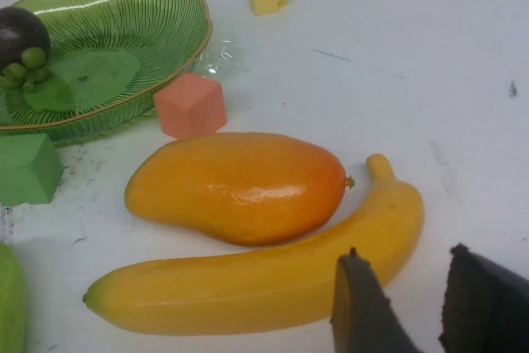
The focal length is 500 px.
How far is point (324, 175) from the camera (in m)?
0.259
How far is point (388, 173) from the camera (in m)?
0.298
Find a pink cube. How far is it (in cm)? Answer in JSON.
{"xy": [188, 101], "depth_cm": 34.9}
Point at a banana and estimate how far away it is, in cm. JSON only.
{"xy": [260, 290], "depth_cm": 22.6}
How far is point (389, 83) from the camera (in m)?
0.383
